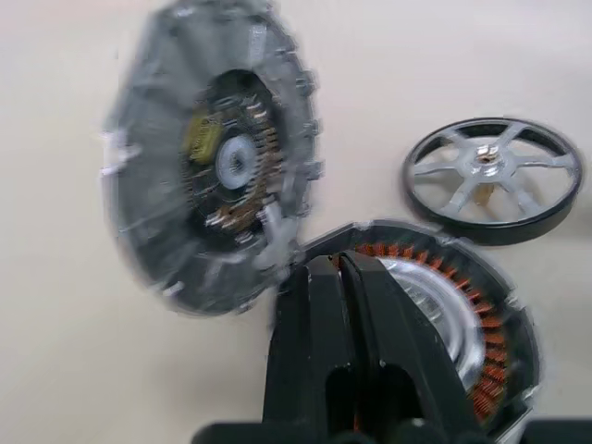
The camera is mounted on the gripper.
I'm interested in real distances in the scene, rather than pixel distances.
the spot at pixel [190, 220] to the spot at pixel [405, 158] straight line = 164 mm.
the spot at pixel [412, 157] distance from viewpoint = 207 mm.
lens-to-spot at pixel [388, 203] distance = 197 mm.
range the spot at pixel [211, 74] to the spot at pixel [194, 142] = 18 mm.
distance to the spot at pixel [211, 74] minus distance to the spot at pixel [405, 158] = -130 mm.
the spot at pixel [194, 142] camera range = 92 mm.
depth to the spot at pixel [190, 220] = 93 mm.
